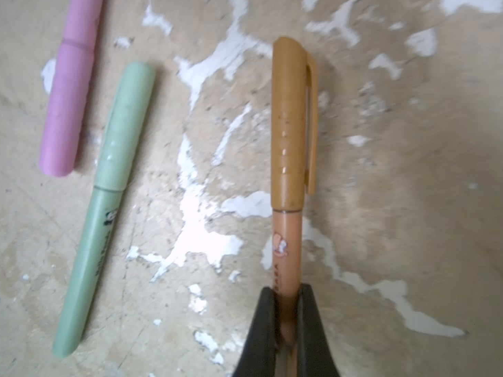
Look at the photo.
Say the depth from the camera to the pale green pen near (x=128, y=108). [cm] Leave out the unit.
10.7
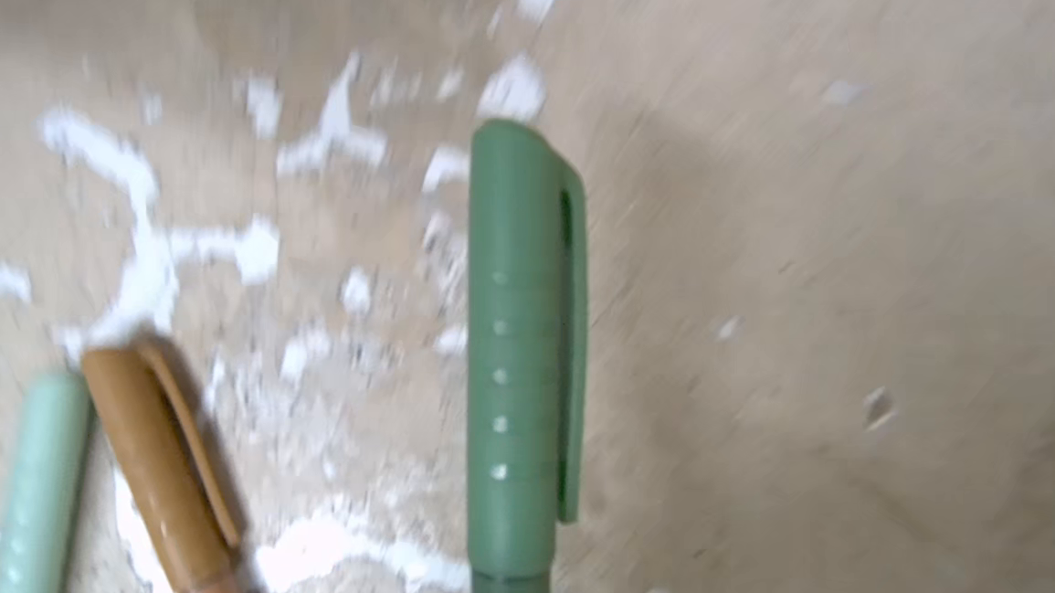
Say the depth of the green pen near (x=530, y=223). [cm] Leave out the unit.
8.1
